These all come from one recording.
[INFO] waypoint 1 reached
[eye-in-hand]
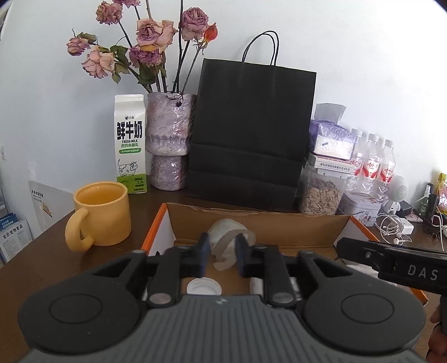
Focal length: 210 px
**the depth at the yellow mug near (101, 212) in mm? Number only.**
263

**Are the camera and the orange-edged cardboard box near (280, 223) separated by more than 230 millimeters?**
yep

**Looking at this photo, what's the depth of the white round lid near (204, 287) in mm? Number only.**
226

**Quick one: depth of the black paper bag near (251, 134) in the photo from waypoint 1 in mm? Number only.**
435

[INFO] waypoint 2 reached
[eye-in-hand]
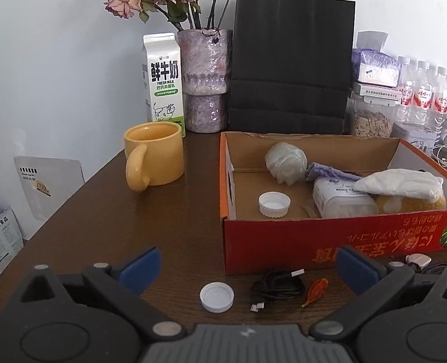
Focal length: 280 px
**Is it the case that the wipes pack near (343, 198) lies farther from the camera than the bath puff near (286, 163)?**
nope

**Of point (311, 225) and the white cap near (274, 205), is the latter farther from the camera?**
yep

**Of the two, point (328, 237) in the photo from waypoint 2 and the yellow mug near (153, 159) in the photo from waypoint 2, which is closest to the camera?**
point (328, 237) in the photo from waypoint 2

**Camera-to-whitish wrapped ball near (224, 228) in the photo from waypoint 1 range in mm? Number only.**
287

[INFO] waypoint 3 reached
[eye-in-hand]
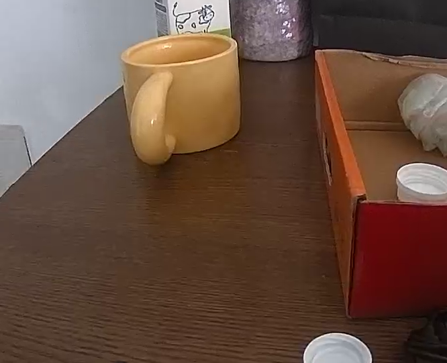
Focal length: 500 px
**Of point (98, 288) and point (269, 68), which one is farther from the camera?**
point (269, 68)

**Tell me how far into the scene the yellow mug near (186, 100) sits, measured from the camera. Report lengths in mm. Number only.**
375

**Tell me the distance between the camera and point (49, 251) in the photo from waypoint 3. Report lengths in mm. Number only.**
306

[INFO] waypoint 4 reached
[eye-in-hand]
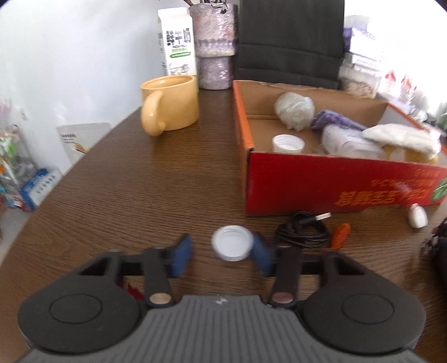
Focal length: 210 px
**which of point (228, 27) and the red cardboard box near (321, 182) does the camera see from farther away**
point (228, 27)

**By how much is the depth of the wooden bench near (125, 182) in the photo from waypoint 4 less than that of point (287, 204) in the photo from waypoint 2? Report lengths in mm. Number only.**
111

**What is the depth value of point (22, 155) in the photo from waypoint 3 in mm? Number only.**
938

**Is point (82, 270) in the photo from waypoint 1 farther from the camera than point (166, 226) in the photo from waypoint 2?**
nope

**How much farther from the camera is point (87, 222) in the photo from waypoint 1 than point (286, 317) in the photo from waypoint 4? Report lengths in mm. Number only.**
209

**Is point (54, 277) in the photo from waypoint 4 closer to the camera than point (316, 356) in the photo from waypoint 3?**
yep

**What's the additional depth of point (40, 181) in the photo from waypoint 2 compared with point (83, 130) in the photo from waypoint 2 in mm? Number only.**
146

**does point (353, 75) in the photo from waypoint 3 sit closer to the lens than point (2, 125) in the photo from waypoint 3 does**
yep

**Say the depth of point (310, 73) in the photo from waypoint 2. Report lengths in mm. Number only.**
523

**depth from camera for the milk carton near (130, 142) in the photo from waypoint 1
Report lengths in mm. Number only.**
425

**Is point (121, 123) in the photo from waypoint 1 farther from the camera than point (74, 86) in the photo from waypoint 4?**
nope

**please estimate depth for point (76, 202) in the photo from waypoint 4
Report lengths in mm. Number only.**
209

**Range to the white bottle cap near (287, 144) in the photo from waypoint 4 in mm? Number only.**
257

